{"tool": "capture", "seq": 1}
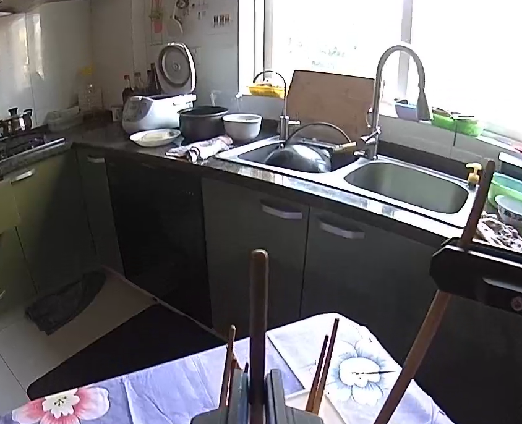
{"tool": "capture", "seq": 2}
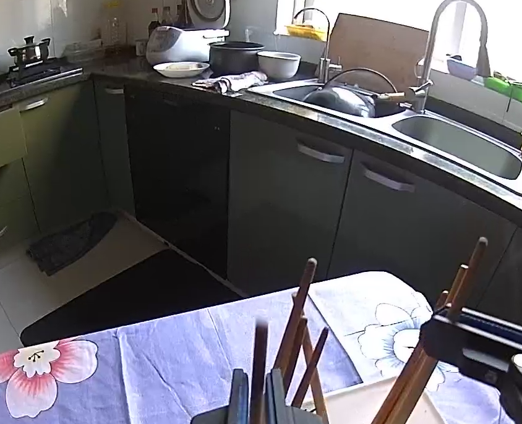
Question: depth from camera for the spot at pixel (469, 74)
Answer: 1.1 m

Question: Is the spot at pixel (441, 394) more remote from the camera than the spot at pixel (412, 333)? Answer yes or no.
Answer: no

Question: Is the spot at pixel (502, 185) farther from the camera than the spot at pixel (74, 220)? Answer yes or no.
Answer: no

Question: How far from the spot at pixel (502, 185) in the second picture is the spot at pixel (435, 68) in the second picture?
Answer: 0.6 m

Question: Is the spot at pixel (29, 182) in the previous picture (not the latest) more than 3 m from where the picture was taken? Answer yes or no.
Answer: no

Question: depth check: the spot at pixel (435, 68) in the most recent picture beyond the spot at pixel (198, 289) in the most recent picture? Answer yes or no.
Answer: no

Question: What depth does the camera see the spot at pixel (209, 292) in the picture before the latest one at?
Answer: 1.5 m

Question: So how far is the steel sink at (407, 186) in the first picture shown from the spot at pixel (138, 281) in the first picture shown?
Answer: 1.3 m

